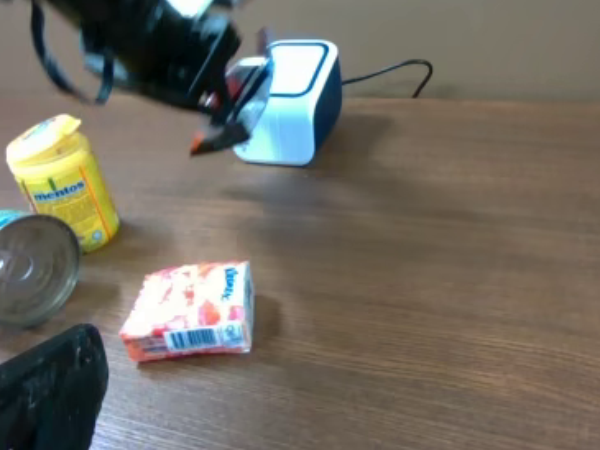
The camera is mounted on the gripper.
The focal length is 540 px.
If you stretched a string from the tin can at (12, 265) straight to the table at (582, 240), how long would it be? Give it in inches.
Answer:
Estimated: 15.1 inches.
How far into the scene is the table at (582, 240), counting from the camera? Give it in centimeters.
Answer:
Estimated at 38.2 centimeters.
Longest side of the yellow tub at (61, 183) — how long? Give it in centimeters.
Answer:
around 10.3 centimeters
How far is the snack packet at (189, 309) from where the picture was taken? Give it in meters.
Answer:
Around 0.313 meters.
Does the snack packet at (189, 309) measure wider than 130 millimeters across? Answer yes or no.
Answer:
no
